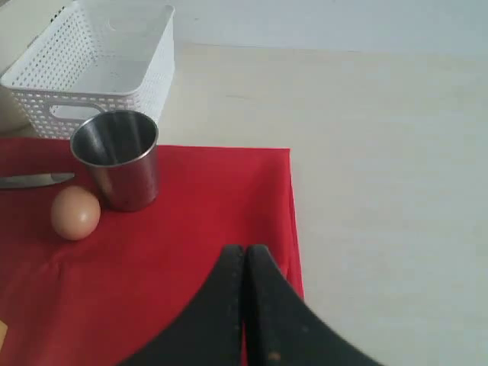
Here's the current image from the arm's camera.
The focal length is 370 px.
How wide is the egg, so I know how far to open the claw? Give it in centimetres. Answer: 4.5 cm
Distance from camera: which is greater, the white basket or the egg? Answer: The white basket
